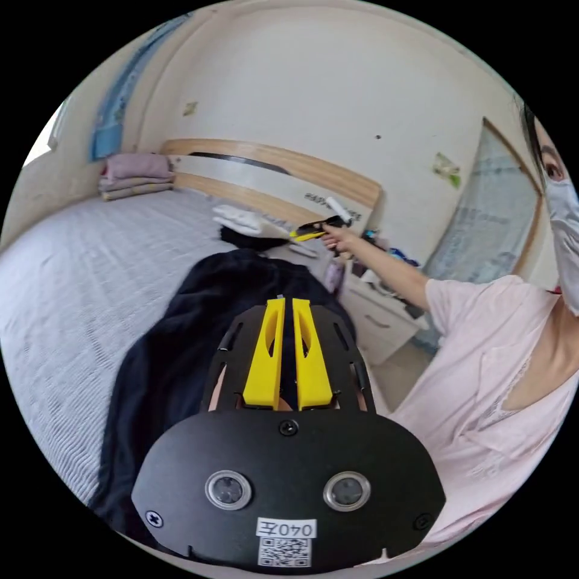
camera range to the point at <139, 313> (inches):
12.0
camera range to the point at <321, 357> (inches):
3.1
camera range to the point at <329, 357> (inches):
3.1
